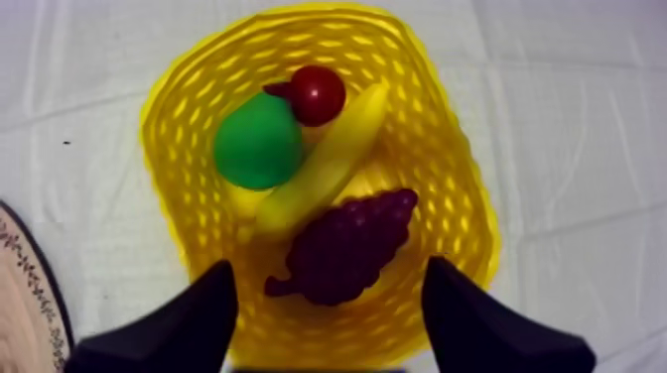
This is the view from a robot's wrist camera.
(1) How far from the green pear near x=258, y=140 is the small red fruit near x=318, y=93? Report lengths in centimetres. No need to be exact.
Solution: 6 centimetres
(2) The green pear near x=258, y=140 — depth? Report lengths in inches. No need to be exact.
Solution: 10 inches
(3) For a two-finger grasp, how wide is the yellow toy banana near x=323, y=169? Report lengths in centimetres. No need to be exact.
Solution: 4 centimetres
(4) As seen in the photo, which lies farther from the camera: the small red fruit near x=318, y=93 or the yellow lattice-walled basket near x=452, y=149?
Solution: the small red fruit
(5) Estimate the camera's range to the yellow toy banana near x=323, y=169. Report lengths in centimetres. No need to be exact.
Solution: 28 centimetres
